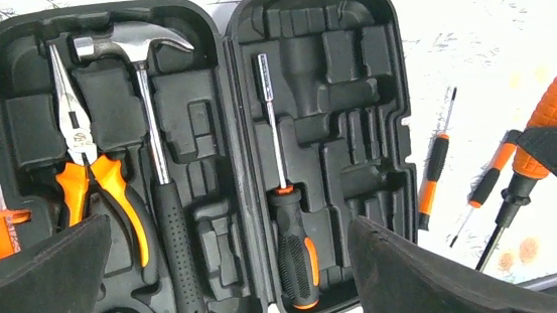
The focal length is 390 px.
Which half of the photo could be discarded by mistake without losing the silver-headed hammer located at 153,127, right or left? Right
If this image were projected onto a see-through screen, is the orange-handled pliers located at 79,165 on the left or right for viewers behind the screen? Right
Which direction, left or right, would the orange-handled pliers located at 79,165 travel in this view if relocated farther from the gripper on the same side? Left
